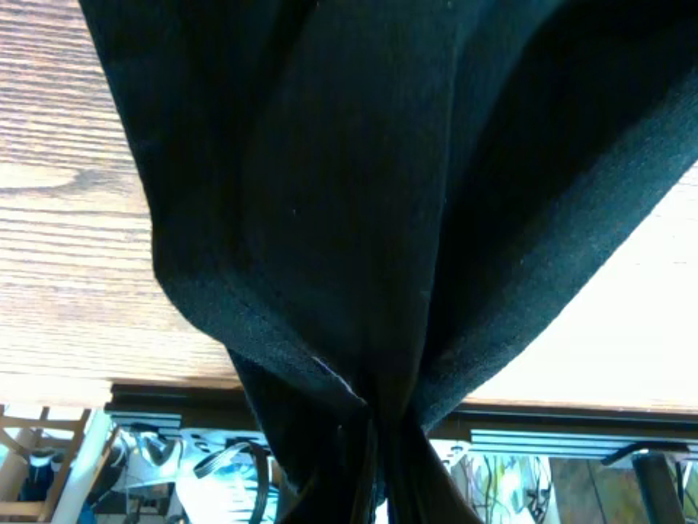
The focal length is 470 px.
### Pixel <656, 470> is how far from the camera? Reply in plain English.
The depth is 34.1 cm.

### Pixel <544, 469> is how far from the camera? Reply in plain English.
The depth is 146.8 cm.

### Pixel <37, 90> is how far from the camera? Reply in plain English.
The depth is 14.8 cm.

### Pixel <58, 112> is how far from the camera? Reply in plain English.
The depth is 15.4 cm.

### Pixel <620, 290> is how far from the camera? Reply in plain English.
The depth is 21.3 cm.

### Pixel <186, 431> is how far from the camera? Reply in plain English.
The depth is 33.4 cm.

